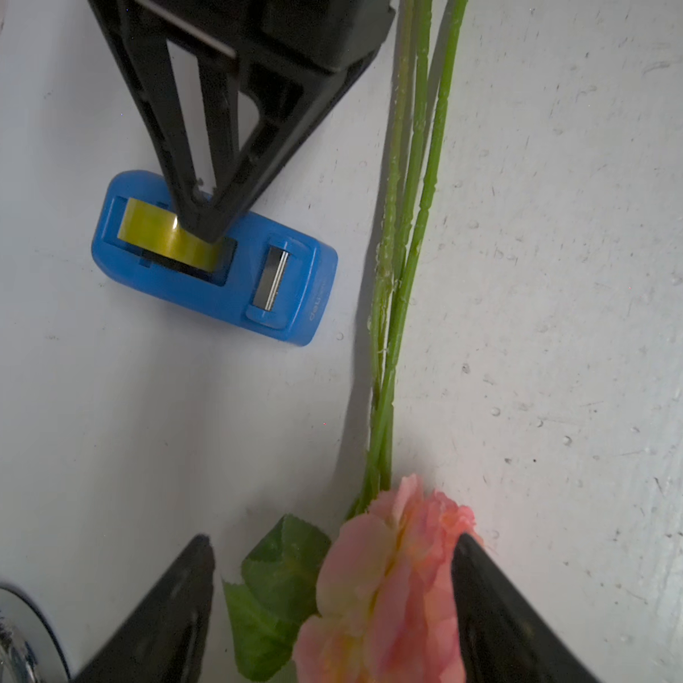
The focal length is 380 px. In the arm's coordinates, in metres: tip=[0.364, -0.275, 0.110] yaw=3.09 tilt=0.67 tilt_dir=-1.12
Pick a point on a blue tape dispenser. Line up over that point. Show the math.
Blue tape dispenser: at (256, 280)
Going straight down, the gripper lands at: (399, 466)
Offset right in the picture ≈ -0.060 m
Offset up in the picture ≈ 0.084 m
Picture right, in the arm's axes = (cos(yaw), sin(yaw)) = (cos(3.09), sin(3.09)) = (-0.999, 0.052)
Picture up, in the arm's axes = (-sin(yaw), cos(yaw)) = (-0.052, -0.999)
Move = offset right × picture right + offset up × picture up = -0.060 × (-0.999, 0.052) + 0.084 × (-0.052, -0.999) = (0.056, -0.087) m
Target = tip + move = (0.364, -0.275) + (0.056, -0.087) = (0.420, -0.362) m
Length of the move = √(0.056² + (-0.087)²) = 0.103 m
Already lined up (within 0.02 m)? 0.103 ≥ 0.02, so no
